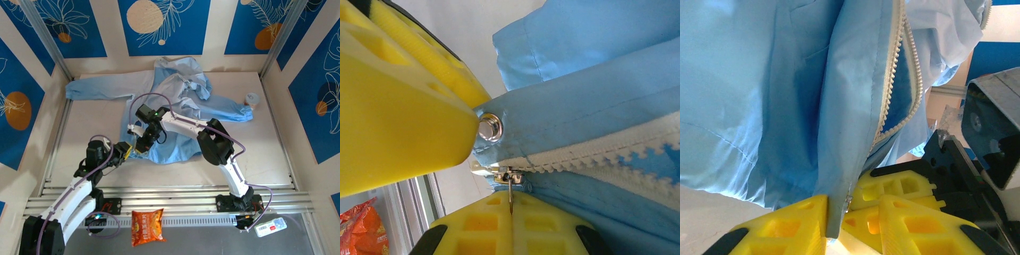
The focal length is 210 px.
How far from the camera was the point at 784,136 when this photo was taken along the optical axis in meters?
0.146

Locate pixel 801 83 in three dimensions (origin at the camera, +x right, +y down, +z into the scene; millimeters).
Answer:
(-33, -30, 145)

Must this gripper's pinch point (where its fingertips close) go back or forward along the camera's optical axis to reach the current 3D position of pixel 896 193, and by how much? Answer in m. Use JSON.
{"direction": "forward", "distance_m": 0.027}

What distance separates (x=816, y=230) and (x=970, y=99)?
92 millimetres

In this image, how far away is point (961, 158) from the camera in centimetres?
13.0

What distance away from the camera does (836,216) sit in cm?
9.8

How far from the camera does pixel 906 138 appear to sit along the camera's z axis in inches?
14.72

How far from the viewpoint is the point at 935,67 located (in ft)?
1.178

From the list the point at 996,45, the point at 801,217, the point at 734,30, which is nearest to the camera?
the point at 801,217

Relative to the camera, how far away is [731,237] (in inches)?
2.39

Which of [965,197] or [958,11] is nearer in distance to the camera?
[965,197]

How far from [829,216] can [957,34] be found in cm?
39.3

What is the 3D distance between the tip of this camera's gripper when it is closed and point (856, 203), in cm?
2.8

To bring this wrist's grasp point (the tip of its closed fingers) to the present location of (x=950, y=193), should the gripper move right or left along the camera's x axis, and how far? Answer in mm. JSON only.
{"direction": "right", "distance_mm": 53}

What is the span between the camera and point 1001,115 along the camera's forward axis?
0.087 meters

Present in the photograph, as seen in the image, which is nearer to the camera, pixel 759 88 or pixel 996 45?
pixel 759 88

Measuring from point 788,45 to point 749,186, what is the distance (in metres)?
0.091

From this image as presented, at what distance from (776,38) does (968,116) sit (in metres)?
0.117

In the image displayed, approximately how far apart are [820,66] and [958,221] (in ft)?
0.410

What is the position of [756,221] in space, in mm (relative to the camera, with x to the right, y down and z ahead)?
(-31, 32, 69)

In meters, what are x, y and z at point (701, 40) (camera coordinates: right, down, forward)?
(-0.063, -0.037, 0.088)

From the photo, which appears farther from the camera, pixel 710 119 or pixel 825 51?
pixel 825 51

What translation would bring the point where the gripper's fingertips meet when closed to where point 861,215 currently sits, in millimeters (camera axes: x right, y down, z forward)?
(5, 13, 20)

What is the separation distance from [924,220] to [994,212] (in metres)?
0.064

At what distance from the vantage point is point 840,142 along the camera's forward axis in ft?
0.344

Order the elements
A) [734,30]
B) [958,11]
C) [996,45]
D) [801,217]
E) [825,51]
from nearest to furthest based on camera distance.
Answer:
1. [801,217]
2. [734,30]
3. [825,51]
4. [958,11]
5. [996,45]

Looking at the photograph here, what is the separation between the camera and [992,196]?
4.56 inches
